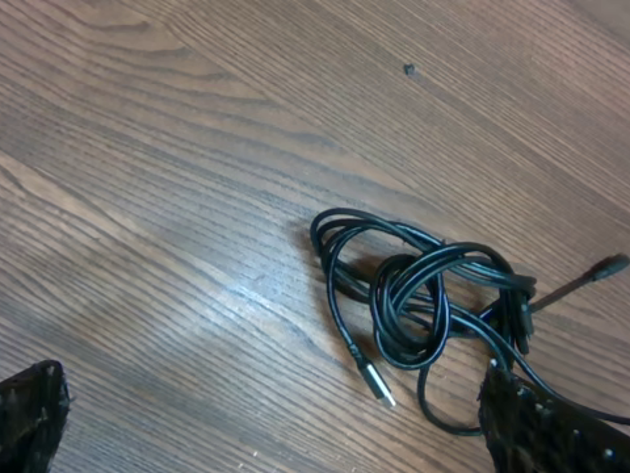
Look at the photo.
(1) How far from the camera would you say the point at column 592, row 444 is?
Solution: 67 mm
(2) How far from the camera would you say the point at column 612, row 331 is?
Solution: 360 mm
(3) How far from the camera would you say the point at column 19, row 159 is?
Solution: 234 mm
